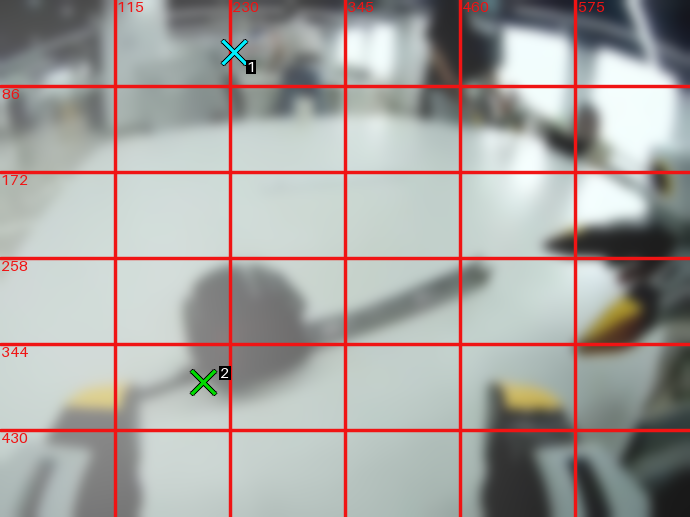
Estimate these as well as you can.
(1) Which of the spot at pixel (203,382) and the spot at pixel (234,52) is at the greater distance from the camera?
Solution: the spot at pixel (234,52)
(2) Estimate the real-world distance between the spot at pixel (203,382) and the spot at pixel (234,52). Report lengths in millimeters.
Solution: around 5695mm
